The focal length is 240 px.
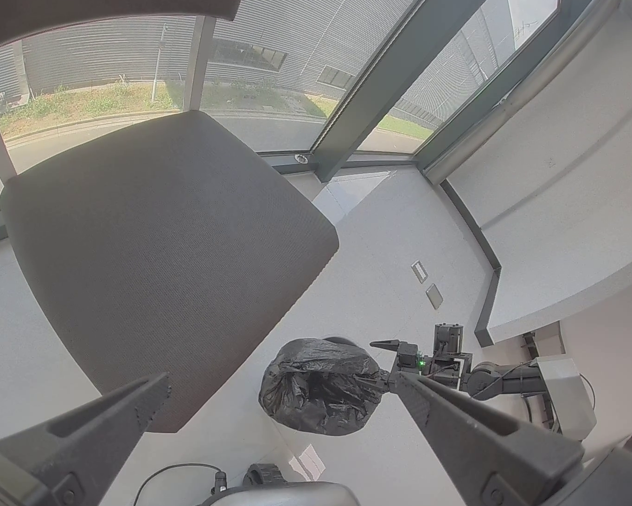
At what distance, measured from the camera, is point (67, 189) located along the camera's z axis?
7.45 inches

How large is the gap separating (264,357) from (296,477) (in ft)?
1.225

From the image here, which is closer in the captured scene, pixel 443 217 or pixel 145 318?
pixel 145 318

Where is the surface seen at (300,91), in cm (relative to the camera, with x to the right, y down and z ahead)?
(-3.9, -59.9, 79.2)

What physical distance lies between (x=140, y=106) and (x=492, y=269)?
2.922 m

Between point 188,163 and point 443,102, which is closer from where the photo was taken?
point 188,163

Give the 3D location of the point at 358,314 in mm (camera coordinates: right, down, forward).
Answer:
(170, 240, 940)

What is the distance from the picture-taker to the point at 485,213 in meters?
2.182

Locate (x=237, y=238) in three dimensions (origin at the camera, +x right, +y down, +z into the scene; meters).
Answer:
(-0.098, -0.018, 0.292)

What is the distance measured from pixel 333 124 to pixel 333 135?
49 mm

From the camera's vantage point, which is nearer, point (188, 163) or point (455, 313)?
point (188, 163)

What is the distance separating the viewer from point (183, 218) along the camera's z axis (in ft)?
0.861

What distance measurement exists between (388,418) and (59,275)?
1013mm

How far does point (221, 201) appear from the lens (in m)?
0.306

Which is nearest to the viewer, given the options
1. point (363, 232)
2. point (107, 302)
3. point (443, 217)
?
point (107, 302)

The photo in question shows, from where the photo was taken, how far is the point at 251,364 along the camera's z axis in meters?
0.631

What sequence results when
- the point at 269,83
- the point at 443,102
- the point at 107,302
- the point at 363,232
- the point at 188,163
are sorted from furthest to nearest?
the point at 443,102 → the point at 363,232 → the point at 269,83 → the point at 188,163 → the point at 107,302

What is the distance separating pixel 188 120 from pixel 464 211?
2.641 metres

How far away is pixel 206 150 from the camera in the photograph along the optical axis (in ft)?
1.106

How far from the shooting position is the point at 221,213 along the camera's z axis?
0.296 metres

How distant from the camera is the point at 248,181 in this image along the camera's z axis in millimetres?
351

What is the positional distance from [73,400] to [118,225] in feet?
1.695

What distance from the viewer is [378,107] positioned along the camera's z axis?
35.09 inches
